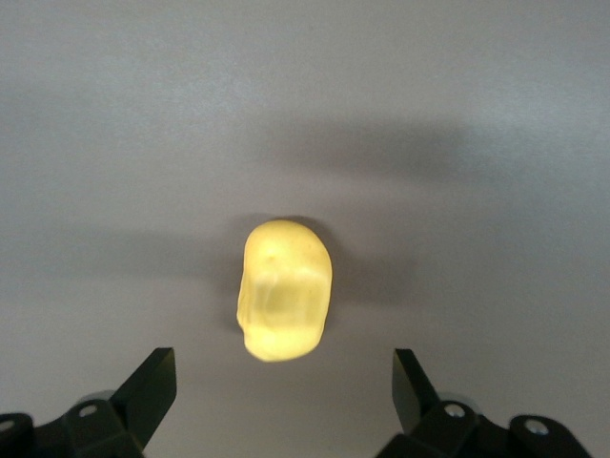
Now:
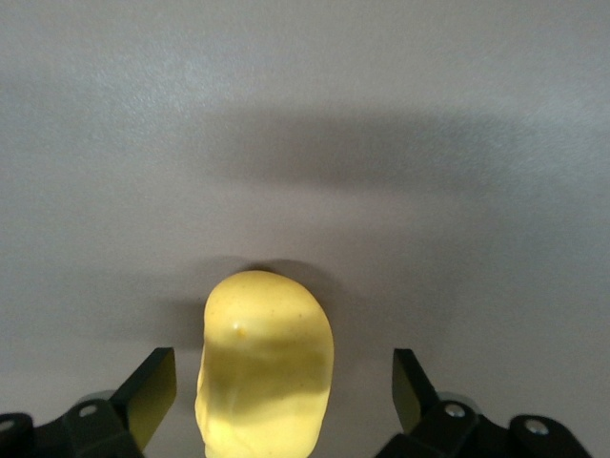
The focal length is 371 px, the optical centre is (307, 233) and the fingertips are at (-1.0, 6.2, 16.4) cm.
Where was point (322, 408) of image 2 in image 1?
[324, 317]
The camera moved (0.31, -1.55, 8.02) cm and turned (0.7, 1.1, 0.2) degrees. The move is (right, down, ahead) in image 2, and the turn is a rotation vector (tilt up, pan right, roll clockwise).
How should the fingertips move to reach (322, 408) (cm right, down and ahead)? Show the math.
In image 1: (324, 317)
Lens distortion: small
With the camera's turn undone = (324, 317) rotated by (-0.7, -1.1, -0.2) degrees = (317, 322)
Disparity in y = 322 - 408 = -86 px
Pixels from centre = 322 - 233 = 89 px
Depth = (focal length * move down - pixels from centre * move ahead) / disparity = (371 * (-1.55) - 89 * 8.02) / (-86) = (-575.05 - 713.78) / (-86) = -1288.83 / (-86) = 15.0 cm
Right of the camera = (x - centre x) * depth / focal length = (322 - 307) * 15.0 / 371 = 0.6 cm
Down from the camera = (y - centre y) * depth / focal length = (408 - 233) * 15.0 / 371 = 7.1 cm
From the fingertips = (right, down, depth) - fingertips = (0.6, 7.1, 15.0) - (-1.0, 6.2, 16.4) = (1.6, 0.9, -1.4) cm
Between the fingers? yes
